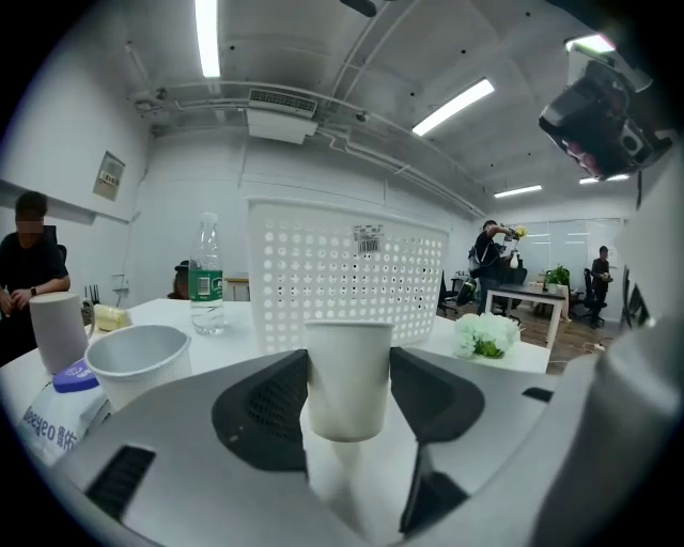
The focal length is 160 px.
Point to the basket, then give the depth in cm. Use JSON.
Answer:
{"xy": [353, 280], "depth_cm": 21.5}

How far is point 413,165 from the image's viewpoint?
3.04 meters

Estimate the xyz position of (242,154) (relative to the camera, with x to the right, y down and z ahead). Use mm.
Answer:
(-1596, -1844, 1923)

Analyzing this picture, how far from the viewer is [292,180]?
91.15 inches

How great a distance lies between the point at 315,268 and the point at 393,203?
3.42 meters

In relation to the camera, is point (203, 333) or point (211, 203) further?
point (211, 203)

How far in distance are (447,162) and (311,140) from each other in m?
3.17

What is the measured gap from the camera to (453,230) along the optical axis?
4.03m

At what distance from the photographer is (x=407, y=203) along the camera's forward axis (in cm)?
327.6

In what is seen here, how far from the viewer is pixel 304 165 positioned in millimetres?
2369

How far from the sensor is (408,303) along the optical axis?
0.25 m

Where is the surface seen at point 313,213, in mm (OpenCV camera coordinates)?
(-37, -72, 186)

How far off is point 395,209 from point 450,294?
2.08 meters

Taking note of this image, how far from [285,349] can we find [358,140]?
3.32 m

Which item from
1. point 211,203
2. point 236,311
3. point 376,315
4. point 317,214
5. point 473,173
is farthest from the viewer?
point 473,173

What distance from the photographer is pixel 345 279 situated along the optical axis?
0.693 ft

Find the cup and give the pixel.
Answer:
(348, 374)

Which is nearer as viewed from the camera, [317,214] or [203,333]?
[317,214]

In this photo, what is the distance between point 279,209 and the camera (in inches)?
6.81
